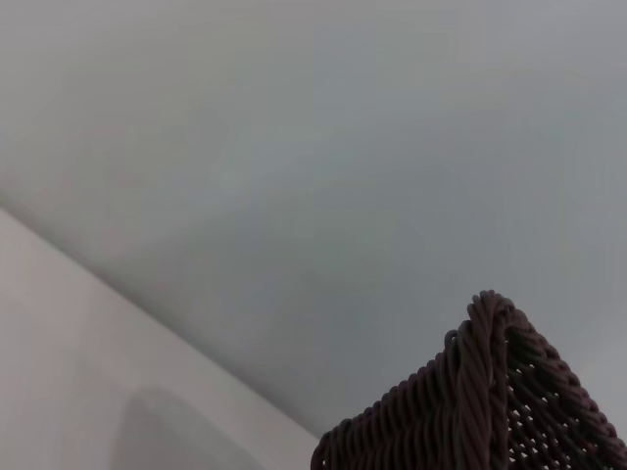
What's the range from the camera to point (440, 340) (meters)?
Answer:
0.439 meters.
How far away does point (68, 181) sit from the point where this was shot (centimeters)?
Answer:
33.8 centimeters.
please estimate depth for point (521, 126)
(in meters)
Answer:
Around 0.359 meters.
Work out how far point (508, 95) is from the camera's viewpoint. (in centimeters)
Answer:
Roughly 34.8 centimeters from the viewpoint.
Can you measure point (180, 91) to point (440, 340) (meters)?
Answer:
It's about 0.256 meters.
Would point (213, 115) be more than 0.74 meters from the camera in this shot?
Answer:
No
